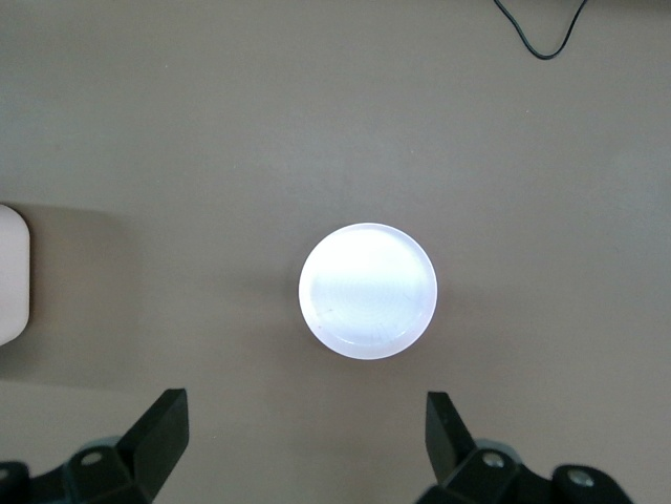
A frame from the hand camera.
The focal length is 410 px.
* **camera depth of the plate at <367, 286>:** 55 centimeters
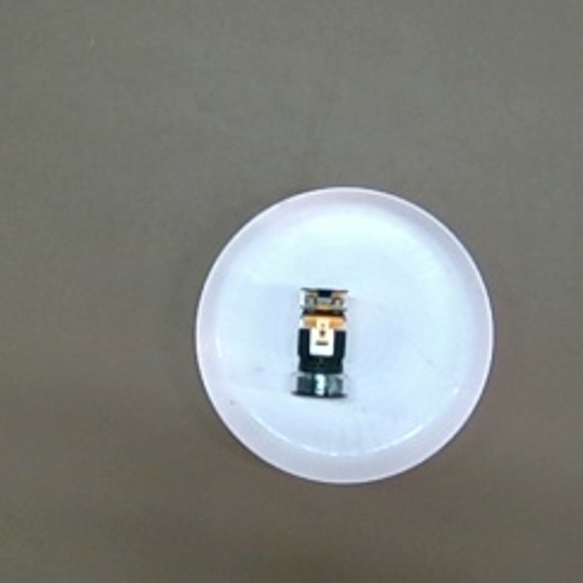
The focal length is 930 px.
* **camera depth of the plate:** 58 centimeters
